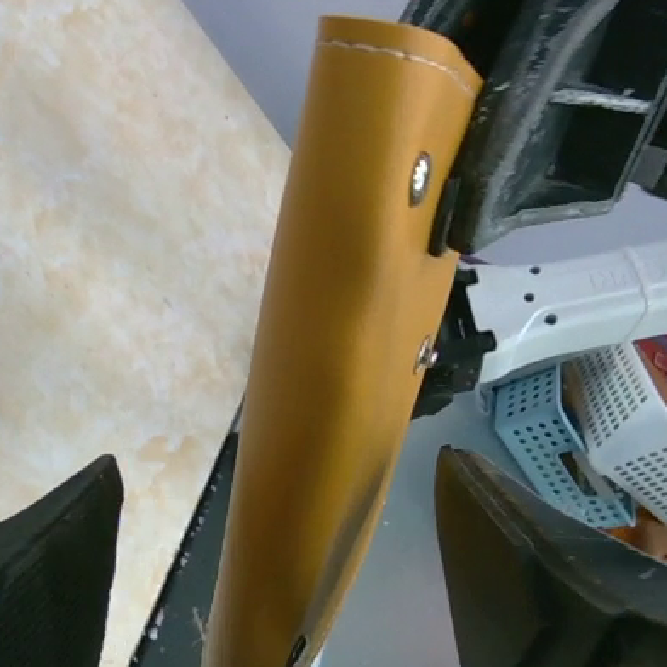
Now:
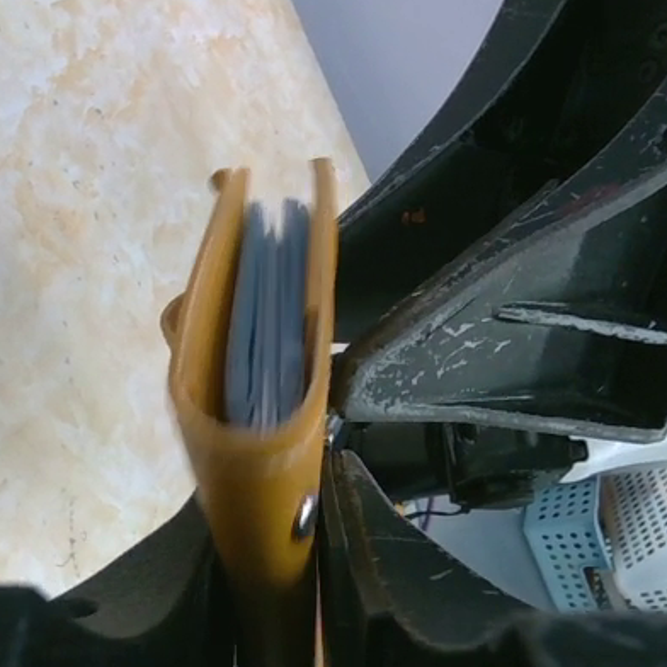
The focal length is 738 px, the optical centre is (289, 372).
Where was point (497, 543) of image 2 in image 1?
[468, 447]
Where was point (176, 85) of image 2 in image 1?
[33, 71]
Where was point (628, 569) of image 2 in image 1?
[599, 446]
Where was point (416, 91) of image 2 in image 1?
[297, 21]
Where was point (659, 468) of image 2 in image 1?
[614, 345]
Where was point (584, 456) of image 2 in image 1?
[492, 346]
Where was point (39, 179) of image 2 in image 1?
out of view
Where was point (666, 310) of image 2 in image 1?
moved
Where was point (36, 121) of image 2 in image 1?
out of view
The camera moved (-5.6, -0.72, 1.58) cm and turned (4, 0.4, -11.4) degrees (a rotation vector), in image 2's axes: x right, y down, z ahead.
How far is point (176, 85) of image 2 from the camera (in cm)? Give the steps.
Match in image 1: (33, 71)
Lens distortion: small
With the camera's turn undone = (33, 71) rotated by (-4, -0.4, 11.4) degrees = (92, 85)
Parallax in x = 92 - 176 = -84 px
Pixels from centre = 92 - 289 = -197 px
Depth = (focal length × move right - pixels from centre × move ahead) / parallax = (738 × (-5.6) - (-197) × 1.58) / (-84) = (-4132.8 - (-311.26)) / (-84) = -3821.54 / (-84) = 45.5 cm
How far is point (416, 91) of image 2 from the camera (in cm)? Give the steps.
Match in image 1: (297, 21)
Lens distortion: small
With the camera's turn undone = (297, 21) rotated by (-4, -0.4, 11.4) degrees = (354, 90)
Parallax in x = 354 - 416 = -62 px
Pixels from centre = 354 - 289 = 65 px
Depth = (focal length × move right - pixels from centre × move ahead) / parallax = (738 × (-5.6) - 65 × 1.58) / (-62) = (-4132.8 - 102.7) / (-62) = -4235.5 / (-62) = 68.3 cm
